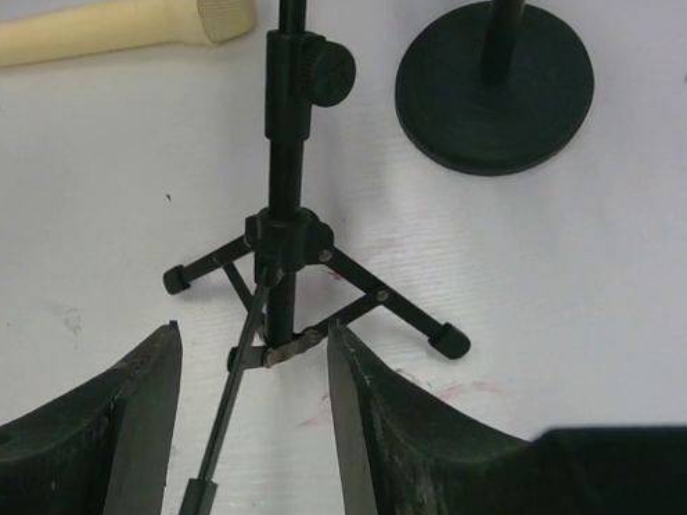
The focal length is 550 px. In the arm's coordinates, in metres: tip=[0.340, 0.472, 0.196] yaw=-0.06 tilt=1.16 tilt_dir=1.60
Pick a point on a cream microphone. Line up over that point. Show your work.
Cream microphone: pixel (207, 7)
Where the gripper would land: (327, 383)
Error right in the image ≈ -0.067 m
Error up in the image ≈ 0.240 m
Image right, in the arm's axes = (cos(yaw), sin(yaw)) = (cos(-0.06), sin(-0.06)) = (0.998, -0.060)
Image up, in the arm's axes = (-sin(yaw), cos(yaw)) = (0.060, 0.998)
Move = error right × image right + error up × image up = -0.067 × (0.998, -0.060) + 0.240 × (0.060, 0.998) = (-0.052, 0.244) m
New position = tip + move = (0.340, 0.472) + (-0.052, 0.244) = (0.288, 0.716) m
Distance to move = √((-0.052)² + 0.244²) = 0.249 m
Lined up before the move (within 0.02 m)? 0.249 ≥ 0.02, so no
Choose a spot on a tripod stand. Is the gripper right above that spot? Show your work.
Tripod stand: pixel (310, 69)
Where the gripper would land: (327, 383)
Error right in the image ≈ 0.016 m, after correcting for the viewing angle (in raw pixels, the point is left of the landing spot)
Error up in the image ≈ 0.091 m
Image right, in the arm's axes = (cos(yaw), sin(yaw)) = (cos(-0.06), sin(-0.06)) = (0.998, -0.060)
Image up, in the arm's axes = (-sin(yaw), cos(yaw)) = (0.060, 0.998)
Move = error right × image right + error up × image up = 0.016 × (0.998, -0.060) + 0.091 × (0.060, 0.998) = (0.021, 0.090) m
New position = tip + move = (0.340, 0.472) + (0.021, 0.090) = (0.361, 0.562) m
Distance to move = √(0.021² + 0.090²) = 0.092 m
Lined up (within 0.02 m)? 0.092 ≥ 0.02, so no
